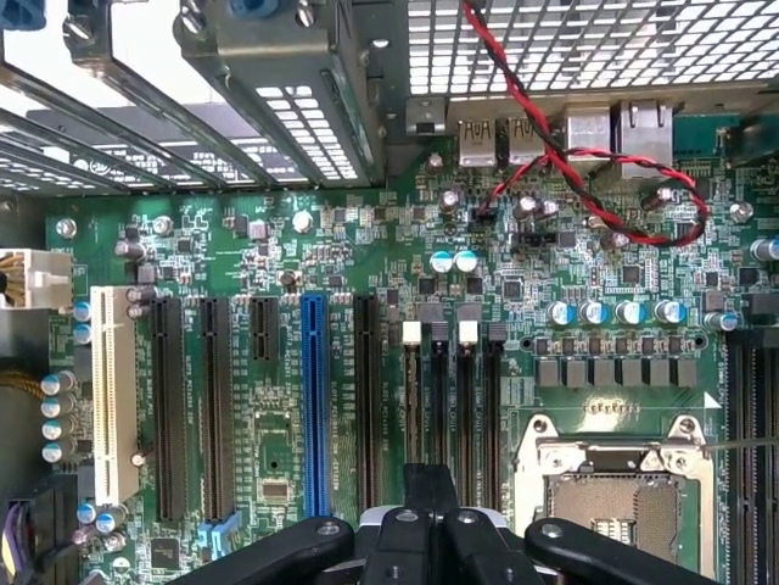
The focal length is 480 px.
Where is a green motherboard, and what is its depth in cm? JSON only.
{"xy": [236, 268], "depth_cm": 19.7}
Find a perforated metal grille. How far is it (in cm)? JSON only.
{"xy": [564, 43], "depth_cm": 12.2}
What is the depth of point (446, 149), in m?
0.190
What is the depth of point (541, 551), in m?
0.087
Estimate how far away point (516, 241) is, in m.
0.180
